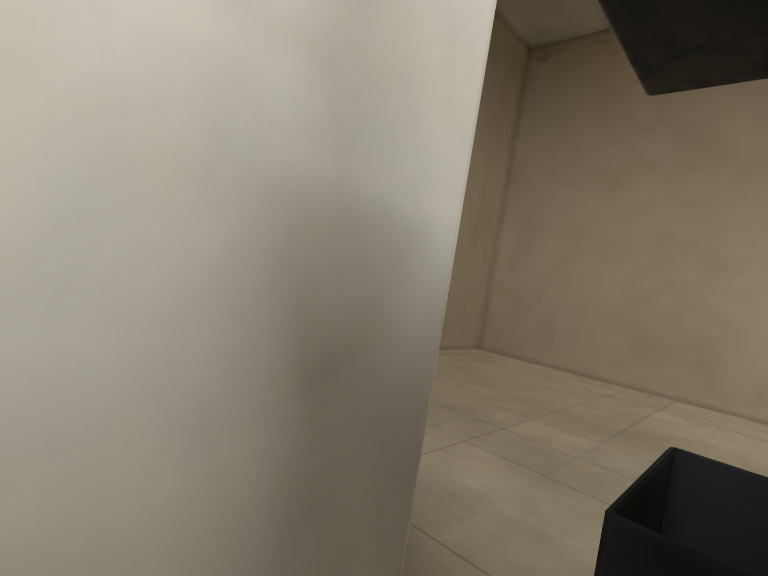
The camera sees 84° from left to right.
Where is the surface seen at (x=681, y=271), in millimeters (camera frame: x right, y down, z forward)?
(2206, -122, 3173)

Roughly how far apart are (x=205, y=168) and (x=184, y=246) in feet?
0.210

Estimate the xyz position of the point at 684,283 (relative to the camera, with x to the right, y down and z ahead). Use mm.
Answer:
(2215, -33, 3153)

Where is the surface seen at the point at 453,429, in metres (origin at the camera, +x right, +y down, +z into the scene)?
(0.272, 0.554, 1.674)

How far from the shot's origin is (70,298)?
0.938 feet

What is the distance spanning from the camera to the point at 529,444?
1.643 m

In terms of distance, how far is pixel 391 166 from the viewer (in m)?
0.490

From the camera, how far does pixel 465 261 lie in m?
3.873

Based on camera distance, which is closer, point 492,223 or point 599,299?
point 599,299

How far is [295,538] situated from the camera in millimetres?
459

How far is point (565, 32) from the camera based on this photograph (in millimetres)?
3836

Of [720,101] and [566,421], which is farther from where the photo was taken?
[720,101]

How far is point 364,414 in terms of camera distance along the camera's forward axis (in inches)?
20.17

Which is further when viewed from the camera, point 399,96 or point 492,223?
point 492,223

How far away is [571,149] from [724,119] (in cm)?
106.8

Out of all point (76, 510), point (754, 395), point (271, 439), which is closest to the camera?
point (76, 510)

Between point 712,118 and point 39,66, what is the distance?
13.255ft

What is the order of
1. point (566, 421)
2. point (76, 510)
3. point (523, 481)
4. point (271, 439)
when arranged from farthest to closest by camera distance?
point (566, 421), point (523, 481), point (271, 439), point (76, 510)

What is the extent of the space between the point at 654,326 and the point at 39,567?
3.748 metres

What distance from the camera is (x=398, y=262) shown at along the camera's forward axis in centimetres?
52.1

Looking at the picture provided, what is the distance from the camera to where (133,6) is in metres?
0.290

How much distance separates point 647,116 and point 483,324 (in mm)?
2218

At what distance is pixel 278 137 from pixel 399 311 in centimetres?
25.1
